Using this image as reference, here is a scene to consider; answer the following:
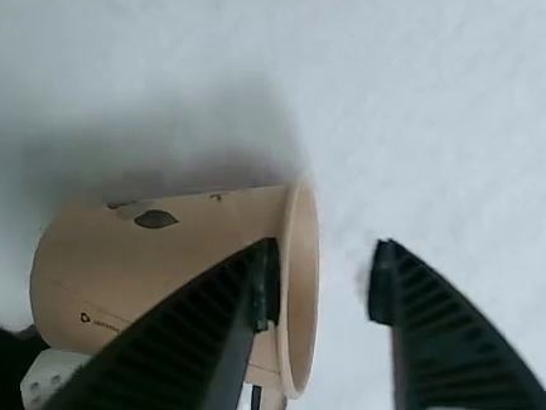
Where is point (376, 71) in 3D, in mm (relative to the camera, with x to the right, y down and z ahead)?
(36, -47, 198)

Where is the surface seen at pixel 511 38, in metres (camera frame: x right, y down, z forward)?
(0.082, -0.057, 0.189)

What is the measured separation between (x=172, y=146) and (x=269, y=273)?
10.1cm

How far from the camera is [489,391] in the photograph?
0.09m

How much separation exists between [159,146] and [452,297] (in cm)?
13.7

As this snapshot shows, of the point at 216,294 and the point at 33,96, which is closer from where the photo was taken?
the point at 216,294

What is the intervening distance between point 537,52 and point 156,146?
141mm

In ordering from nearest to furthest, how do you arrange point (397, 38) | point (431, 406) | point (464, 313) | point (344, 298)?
point (431, 406) → point (464, 313) → point (397, 38) → point (344, 298)

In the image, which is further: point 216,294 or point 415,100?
point 415,100

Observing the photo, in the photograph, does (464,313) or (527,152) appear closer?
(464,313)

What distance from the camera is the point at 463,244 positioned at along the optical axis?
22.6cm

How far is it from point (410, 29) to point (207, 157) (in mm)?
87

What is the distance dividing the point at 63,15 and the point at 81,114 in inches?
1.36

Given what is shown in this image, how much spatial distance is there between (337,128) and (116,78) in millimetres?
81

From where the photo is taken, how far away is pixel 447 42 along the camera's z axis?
0.19m

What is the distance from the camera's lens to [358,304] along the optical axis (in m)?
0.24

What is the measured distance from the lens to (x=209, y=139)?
0.701ft

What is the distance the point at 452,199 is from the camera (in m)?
0.22

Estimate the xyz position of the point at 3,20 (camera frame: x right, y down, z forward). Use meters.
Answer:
(-0.091, -0.063, 0.199)

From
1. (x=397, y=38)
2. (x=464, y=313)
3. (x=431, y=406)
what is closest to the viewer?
(x=431, y=406)

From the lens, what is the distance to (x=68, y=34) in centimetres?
20.0

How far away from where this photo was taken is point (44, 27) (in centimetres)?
19.9

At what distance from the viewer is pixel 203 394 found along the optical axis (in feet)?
0.30
